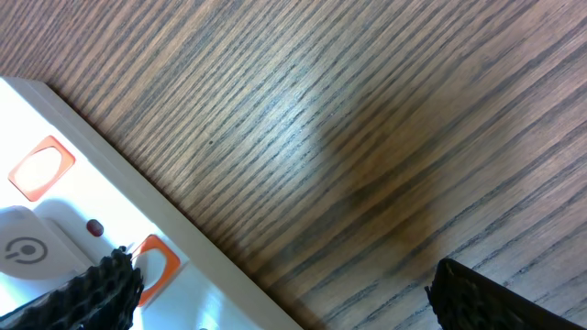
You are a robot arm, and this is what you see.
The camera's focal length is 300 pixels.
Query: Find the distance between the spot at pixel 245,210 and the camera. (in cm)
Result: 11.8 cm
Query: Need depth of the spot at pixel 190,58 from the camera. (in cm)
Result: 11.5 cm
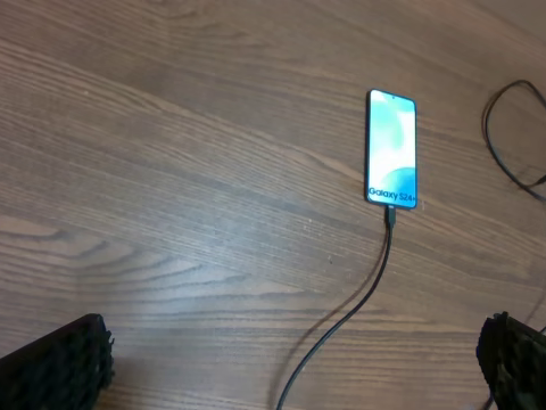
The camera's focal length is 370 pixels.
Query: Find the distance between the spot at pixel 105,280 and the camera. (in cm)
Result: 35.1 cm
Query: Need depth of the spot at pixel 145,224 from the camera. (in cm)
Result: 37.2 cm
